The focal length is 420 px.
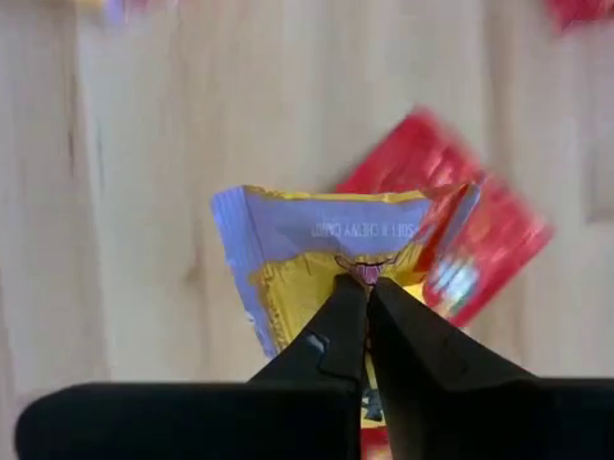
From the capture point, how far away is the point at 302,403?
3.5cm

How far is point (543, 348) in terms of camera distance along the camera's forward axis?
18.5 centimetres

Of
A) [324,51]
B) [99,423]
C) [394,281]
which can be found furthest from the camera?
[324,51]

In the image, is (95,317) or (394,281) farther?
(95,317)

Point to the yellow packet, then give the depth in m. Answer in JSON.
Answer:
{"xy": [310, 256], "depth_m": 0.106}

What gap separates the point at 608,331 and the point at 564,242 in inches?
1.87

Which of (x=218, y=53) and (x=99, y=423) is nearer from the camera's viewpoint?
(x=99, y=423)

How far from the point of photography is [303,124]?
0.602ft

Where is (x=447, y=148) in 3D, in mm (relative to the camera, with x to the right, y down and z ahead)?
(62, -36, 179)

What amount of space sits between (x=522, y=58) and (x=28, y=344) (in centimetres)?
25.6

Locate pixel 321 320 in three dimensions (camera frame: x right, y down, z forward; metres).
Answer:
(0.003, 0.017, 0.080)

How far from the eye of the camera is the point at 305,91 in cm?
18.3

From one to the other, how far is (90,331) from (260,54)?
0.145 metres

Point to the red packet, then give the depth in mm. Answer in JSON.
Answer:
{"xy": [477, 243], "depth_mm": 178}

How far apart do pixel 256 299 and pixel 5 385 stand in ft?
0.519

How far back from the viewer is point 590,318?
183 mm

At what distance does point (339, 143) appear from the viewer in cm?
18.3

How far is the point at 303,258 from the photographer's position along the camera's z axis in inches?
4.18

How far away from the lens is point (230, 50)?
7.20 inches
